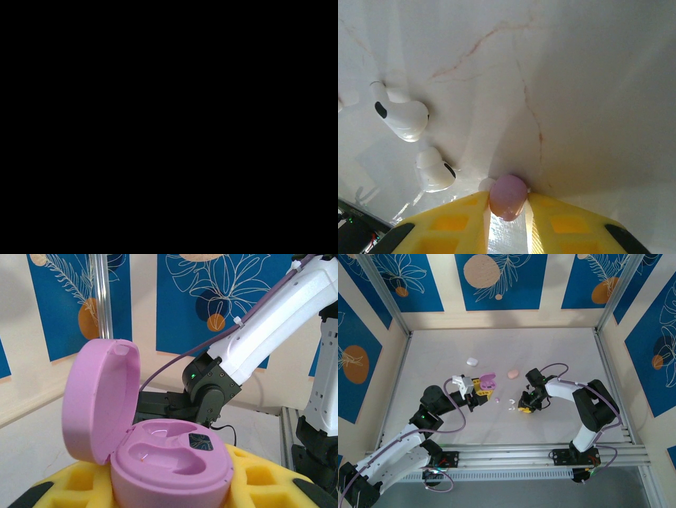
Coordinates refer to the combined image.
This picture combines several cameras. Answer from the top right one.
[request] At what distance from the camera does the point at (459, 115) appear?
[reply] Around 0.08 meters.
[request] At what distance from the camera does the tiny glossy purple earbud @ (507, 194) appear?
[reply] Around 0.08 meters.
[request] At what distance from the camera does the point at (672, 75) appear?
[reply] Around 0.04 meters.
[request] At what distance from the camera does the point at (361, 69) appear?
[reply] Around 0.09 meters.
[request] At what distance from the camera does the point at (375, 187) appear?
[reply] Around 0.22 meters.
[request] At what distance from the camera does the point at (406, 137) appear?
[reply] Around 0.09 meters.
